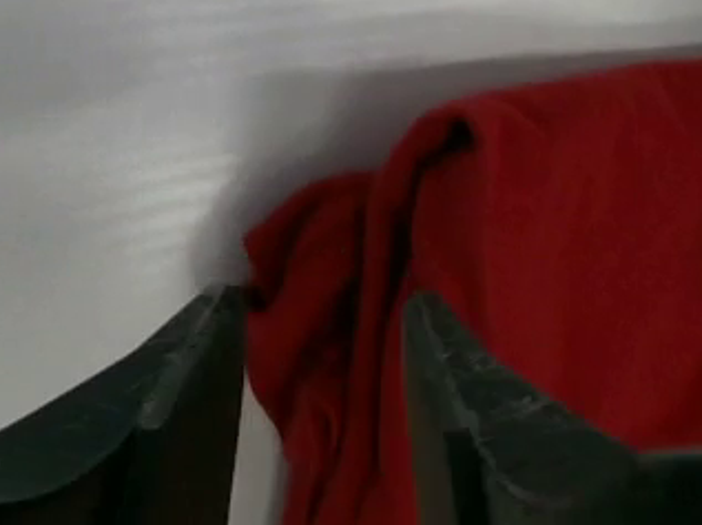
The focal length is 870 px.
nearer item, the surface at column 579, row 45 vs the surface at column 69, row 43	the surface at column 69, row 43
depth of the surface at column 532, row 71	23.7 cm
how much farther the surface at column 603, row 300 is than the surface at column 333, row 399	4.2 cm
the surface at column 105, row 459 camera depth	7.6 cm
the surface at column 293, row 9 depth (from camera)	19.4 cm
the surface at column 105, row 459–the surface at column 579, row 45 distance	20.1 cm
